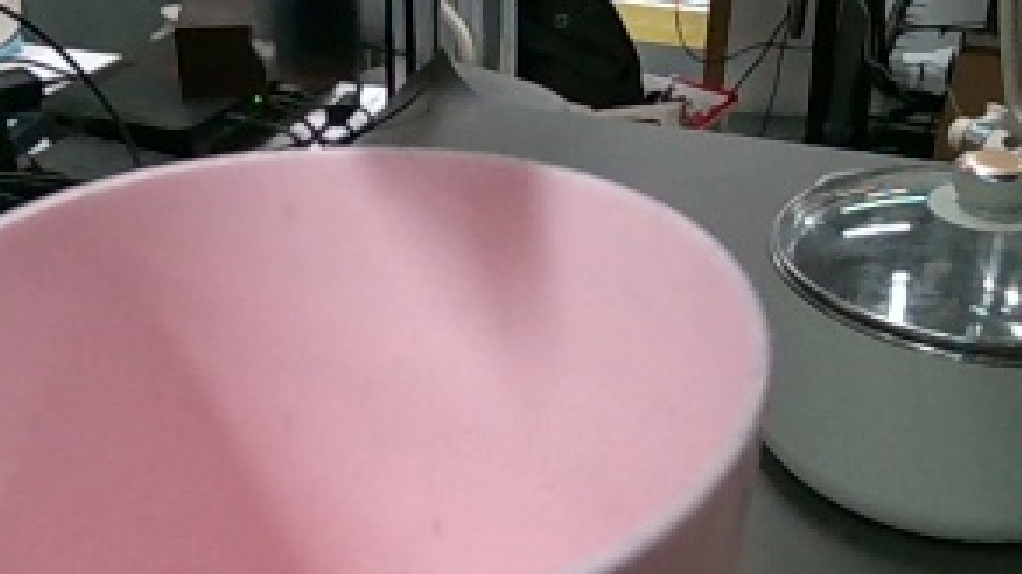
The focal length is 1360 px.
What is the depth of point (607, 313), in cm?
12.5
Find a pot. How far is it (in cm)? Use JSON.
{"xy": [985, 316], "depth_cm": 71.2}
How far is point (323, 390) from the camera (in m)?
0.14
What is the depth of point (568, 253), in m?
0.13
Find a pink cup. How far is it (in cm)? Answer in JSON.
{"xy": [292, 495], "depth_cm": 14.7}
